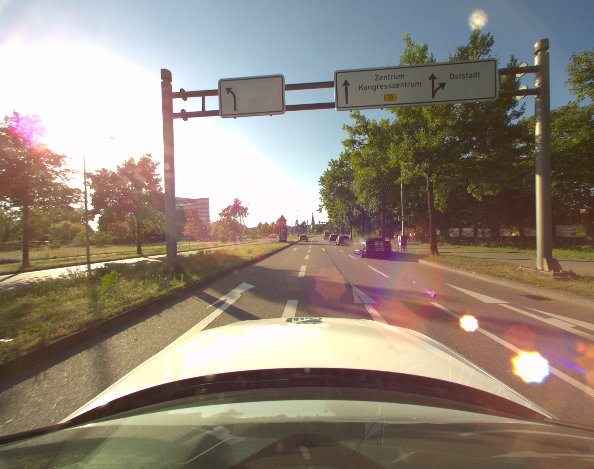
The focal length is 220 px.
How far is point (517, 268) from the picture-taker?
25.2ft

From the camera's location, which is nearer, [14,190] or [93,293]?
[93,293]

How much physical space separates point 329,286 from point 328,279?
3.23 feet

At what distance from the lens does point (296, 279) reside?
7.73m

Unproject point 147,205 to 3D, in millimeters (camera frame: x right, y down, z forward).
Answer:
(-15744, -2786, 22802)

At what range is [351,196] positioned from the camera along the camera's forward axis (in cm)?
2911

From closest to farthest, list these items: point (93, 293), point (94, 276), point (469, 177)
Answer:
point (93, 293)
point (94, 276)
point (469, 177)

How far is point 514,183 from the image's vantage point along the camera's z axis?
426 inches

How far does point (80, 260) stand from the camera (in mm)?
20191

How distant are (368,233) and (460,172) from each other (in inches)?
1459

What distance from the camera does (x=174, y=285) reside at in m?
6.10

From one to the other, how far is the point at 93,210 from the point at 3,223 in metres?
77.4

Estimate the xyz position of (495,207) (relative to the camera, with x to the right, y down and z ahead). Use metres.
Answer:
(14.06, -1.83, 16.10)

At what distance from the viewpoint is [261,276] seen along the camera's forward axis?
8458 mm

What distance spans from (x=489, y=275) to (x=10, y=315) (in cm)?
1162

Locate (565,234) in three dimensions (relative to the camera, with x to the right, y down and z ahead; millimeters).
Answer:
(16490, 81, 13881)

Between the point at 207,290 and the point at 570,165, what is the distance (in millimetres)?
19365

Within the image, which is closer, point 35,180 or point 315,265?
point 315,265

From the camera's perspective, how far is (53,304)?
15.0 ft

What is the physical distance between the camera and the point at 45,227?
6822 centimetres

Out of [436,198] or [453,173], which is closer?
[453,173]

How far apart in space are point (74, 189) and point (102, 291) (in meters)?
15.5

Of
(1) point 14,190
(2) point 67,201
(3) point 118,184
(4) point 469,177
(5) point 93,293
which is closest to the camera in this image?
(5) point 93,293
